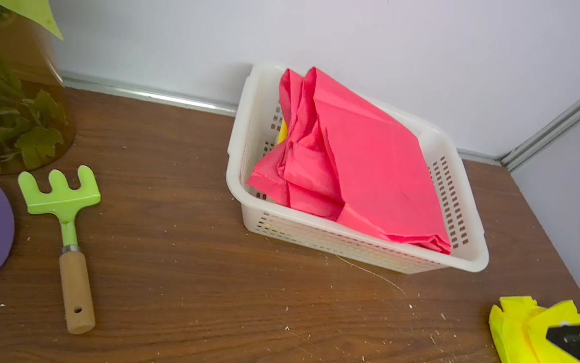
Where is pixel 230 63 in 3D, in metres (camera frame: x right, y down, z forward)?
(-0.100, -0.177, 0.507)

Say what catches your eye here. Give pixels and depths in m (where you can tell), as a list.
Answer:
- white perforated basket (355, 248)
- green toy rake (62, 195): 0.325 m
- pink folded raincoat (364, 167): 0.368 m

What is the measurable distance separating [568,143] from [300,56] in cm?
69.2

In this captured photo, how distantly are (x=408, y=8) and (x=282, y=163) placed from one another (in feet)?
1.043

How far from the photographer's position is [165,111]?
0.478m

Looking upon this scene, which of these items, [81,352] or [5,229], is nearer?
[81,352]

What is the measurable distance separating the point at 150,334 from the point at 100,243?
119mm

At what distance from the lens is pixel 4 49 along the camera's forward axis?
27.3 centimetres

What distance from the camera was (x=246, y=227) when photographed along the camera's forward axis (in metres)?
0.398

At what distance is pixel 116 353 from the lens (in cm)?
26.1

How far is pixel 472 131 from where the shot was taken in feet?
2.356

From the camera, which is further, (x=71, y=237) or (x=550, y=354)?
(x=550, y=354)

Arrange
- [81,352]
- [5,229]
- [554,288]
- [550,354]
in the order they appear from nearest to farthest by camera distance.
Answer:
[81,352] < [5,229] < [550,354] < [554,288]

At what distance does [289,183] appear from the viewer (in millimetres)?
354

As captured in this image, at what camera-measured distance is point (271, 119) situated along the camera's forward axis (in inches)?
19.83

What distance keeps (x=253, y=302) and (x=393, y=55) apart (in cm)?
45.4

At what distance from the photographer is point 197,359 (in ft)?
0.925

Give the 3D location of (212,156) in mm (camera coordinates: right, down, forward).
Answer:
(-123, -32, 456)
